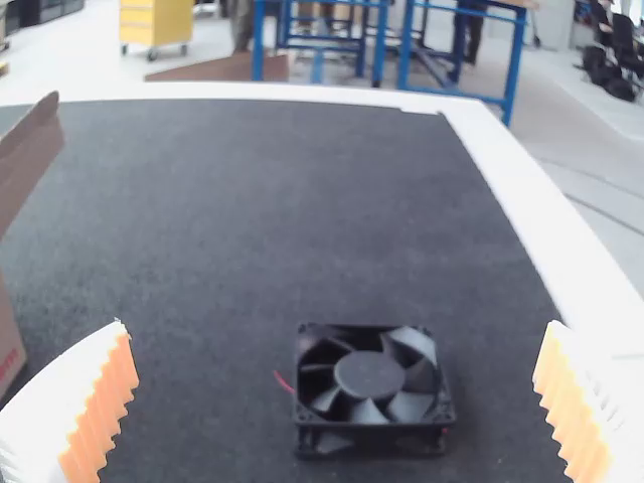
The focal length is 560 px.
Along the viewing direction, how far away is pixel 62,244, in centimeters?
About 49.2 cm
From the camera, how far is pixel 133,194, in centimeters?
About 59.4 cm
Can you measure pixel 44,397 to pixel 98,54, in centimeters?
About 559.3 cm
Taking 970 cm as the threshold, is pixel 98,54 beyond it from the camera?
No
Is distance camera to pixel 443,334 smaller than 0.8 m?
Yes
